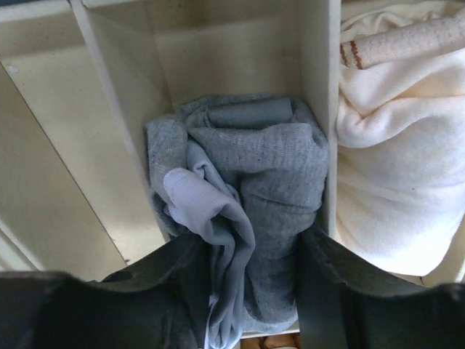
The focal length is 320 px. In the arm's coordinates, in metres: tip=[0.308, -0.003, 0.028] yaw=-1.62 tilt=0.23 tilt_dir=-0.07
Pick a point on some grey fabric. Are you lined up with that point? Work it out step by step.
Grey fabric: pixel (268, 154)
Spot straight below the gripper: (254, 214)
Offset right in the image ≈ 0.004 m
Offset up in the image ≈ 0.055 m
Image right, in the arm's axes = (cos(yaw), sin(yaw)) = (cos(-1.62), sin(-1.62)) = (-0.049, -0.999)
Image up, in the arm's axes = (-sin(yaw), cos(yaw)) = (0.999, -0.049)
Move = offset right × image right + offset up × image up = 0.004 × (-0.049, -0.999) + 0.055 × (0.999, -0.049) = (0.055, -0.007) m
Target = tip + move = (0.308, -0.003) + (0.055, -0.007) = (0.363, -0.010) m
Distance to move = √(0.055² + (-0.007)²) = 0.055 m
Lined up (within 0.02 m)? 0.055 ≥ 0.02, so no
